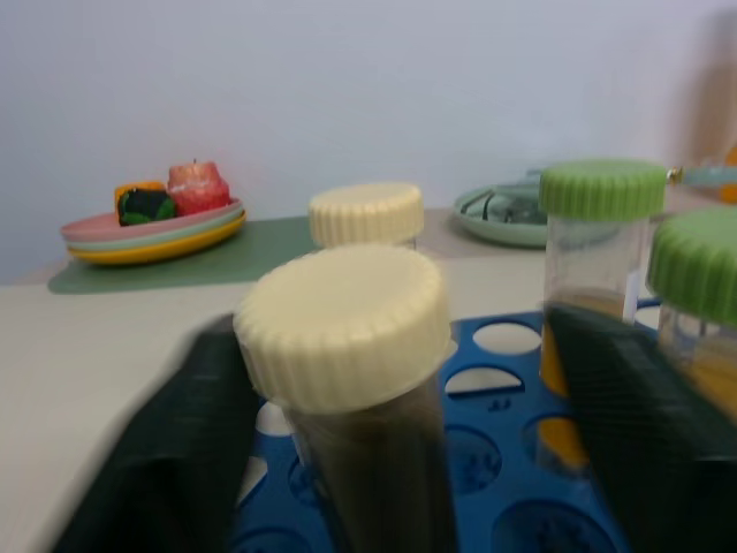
depth of the cream-capped tube near 351,345	0.064 m
the surface at 282,388 observed depth	0.068 m
estimated 3D distance, the surface at 613,213 to the surface at 303,380	0.094 m
sensor-to-surface at 189,228 distance	0.471 m
Euclidean the cream-capped tube near 351,345–the surface at 519,457	0.086 m
closer to viewer the surface at 519,457 vs the surface at 385,379	the surface at 385,379
nearest to cam (the surface at 349,242|the surface at 303,380)	the surface at 303,380
